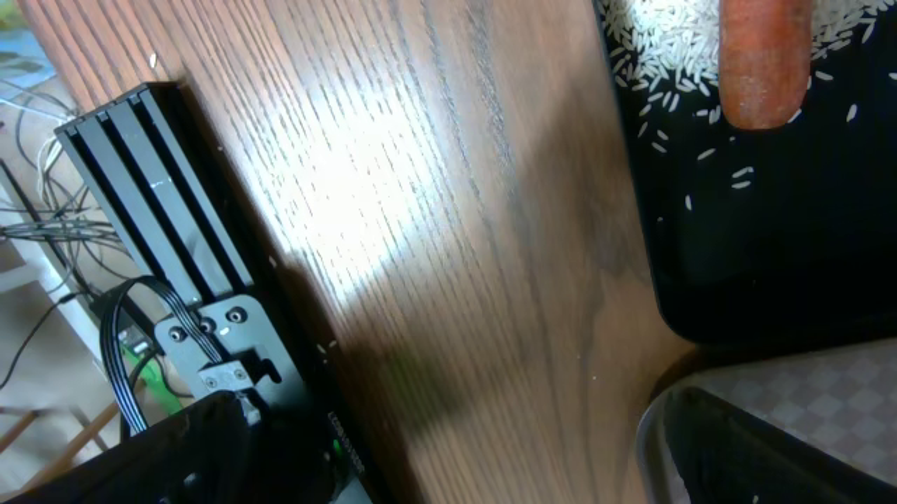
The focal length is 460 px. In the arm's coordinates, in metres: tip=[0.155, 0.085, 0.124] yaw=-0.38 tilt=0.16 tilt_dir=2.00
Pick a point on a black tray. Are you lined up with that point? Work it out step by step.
Black tray: pixel (774, 261)
Going straight down, the gripper lands at: (482, 226)
Offset right in the image ≈ 0.134 m
Offset up in the image ≈ -0.009 m
Image right, in the arm's axes = (cos(yaw), sin(yaw)) = (cos(-0.38), sin(-0.38)) = (0.929, -0.371)
Image up, in the arm's axes = (-sin(yaw), cos(yaw)) = (0.371, 0.929)
Move = offset right × image right + offset up × image up = 0.134 × (0.929, -0.371) + (-0.009) × (0.371, 0.929) = (0.121, -0.058) m
Goal = tip + move = (0.155, 0.085) + (0.121, -0.058) = (0.276, 0.027) m
Distance to move = √(0.121² + (-0.058)²) = 0.134 m
Lined up (within 0.02 m)? 0.134 ≥ 0.02, so no
